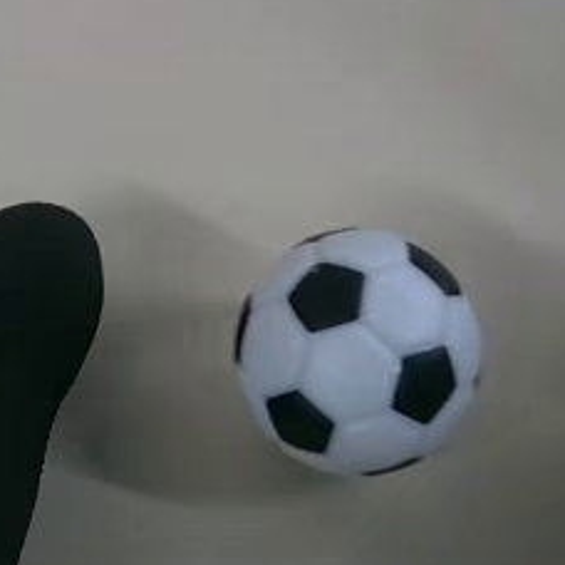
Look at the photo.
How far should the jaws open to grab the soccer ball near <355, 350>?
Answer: 2.2 centimetres
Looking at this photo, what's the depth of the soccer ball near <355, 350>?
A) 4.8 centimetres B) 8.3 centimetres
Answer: B
